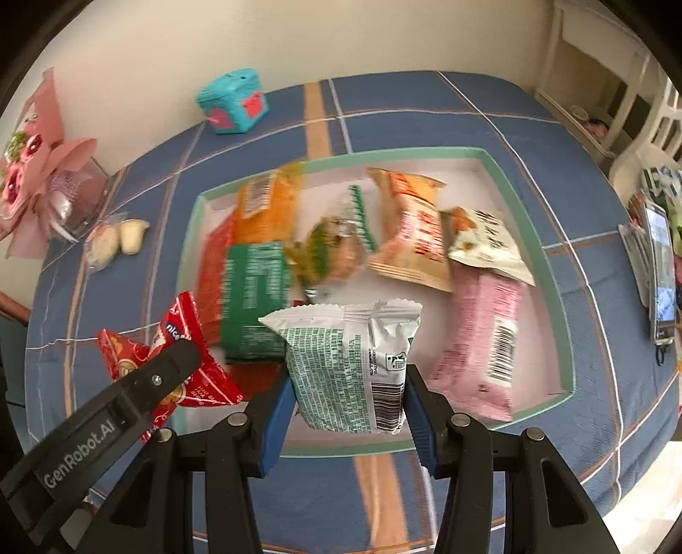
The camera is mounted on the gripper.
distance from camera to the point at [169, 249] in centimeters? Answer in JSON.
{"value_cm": 24.7}
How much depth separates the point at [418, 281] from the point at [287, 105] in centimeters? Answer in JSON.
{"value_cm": 14.3}
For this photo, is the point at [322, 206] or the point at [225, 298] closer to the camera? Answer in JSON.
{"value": "point at [225, 298]"}
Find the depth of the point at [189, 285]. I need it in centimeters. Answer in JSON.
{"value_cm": 20.4}
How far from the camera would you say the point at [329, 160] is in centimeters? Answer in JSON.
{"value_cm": 21.6}
